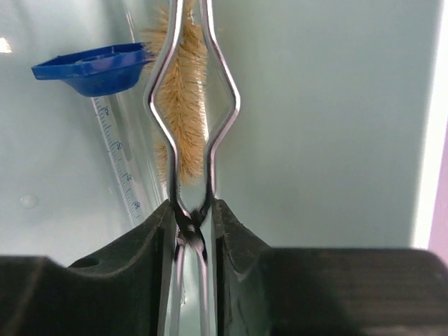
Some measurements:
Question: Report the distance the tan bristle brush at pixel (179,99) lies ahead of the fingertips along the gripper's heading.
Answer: It's 38mm.

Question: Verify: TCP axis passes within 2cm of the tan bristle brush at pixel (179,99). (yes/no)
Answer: No.

